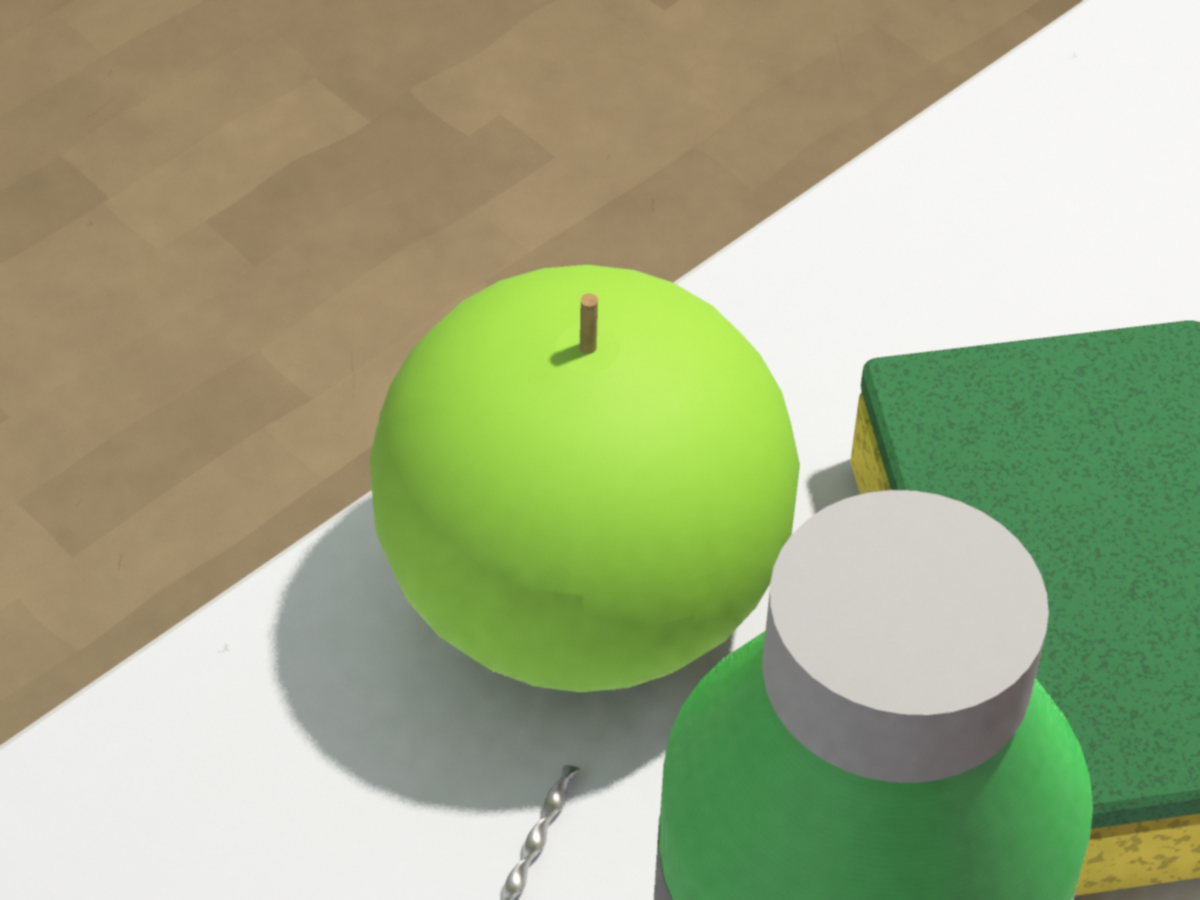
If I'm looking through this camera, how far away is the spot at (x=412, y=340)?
Estimated at 1.72 metres.
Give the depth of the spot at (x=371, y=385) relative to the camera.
1.70 metres, roughly.
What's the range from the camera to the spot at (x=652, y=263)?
The depth is 1.76 metres.
